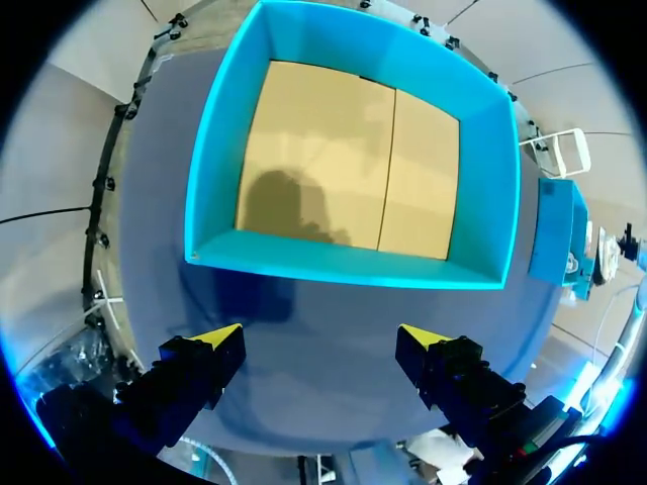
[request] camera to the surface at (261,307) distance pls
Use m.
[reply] about 0.313 meters
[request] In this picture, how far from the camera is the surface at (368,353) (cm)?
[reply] about 36.0 centimeters
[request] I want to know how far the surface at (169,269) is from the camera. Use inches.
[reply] about 11.0 inches
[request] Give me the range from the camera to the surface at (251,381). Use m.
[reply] about 0.339 meters
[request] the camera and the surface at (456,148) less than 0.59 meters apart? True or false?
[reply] true
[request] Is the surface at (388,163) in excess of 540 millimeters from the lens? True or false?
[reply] false
